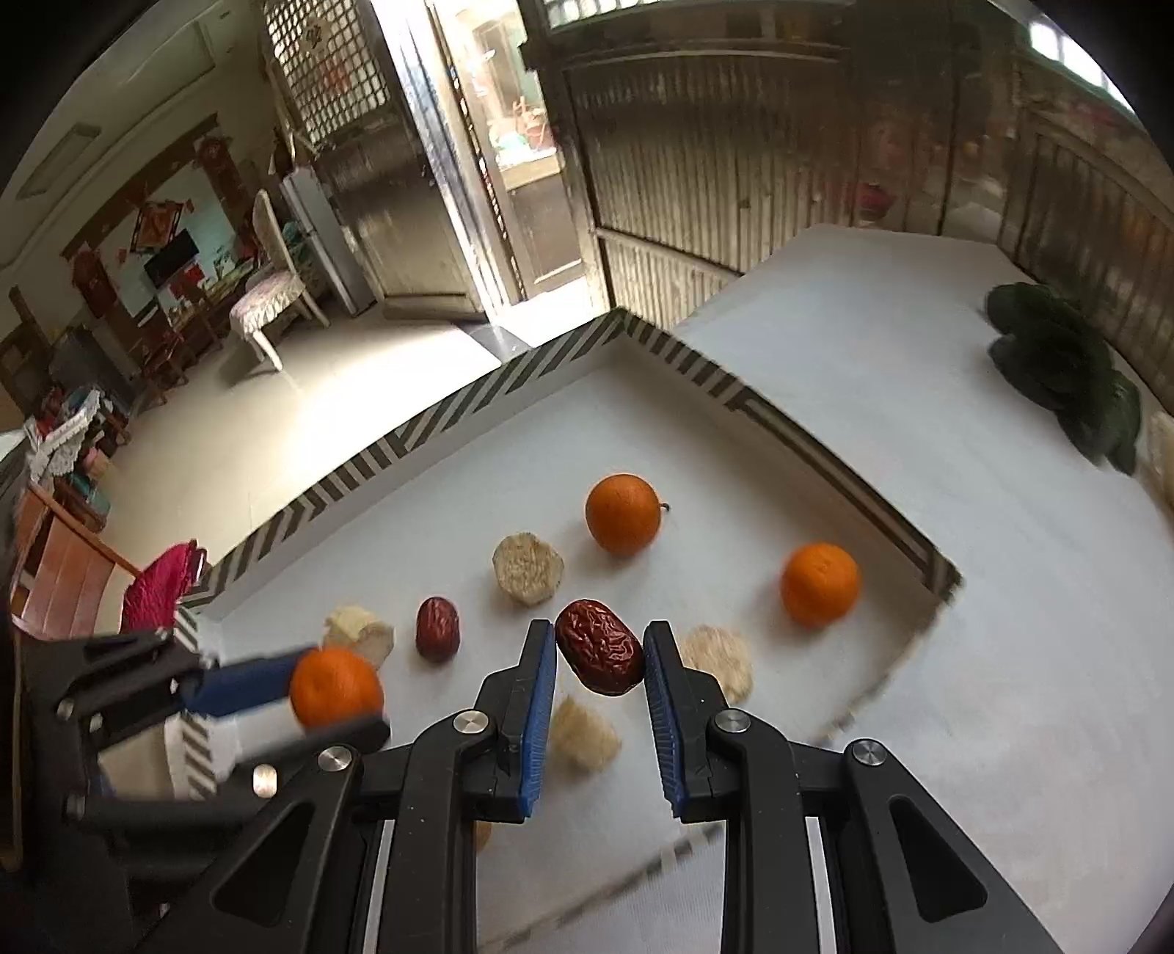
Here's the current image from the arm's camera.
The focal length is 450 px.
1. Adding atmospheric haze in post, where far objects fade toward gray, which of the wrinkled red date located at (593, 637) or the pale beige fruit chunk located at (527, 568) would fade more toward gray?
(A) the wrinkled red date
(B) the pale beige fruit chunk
(B) the pale beige fruit chunk
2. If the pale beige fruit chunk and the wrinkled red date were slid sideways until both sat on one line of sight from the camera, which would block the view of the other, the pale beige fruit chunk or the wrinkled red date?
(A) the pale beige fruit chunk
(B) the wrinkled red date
(B) the wrinkled red date
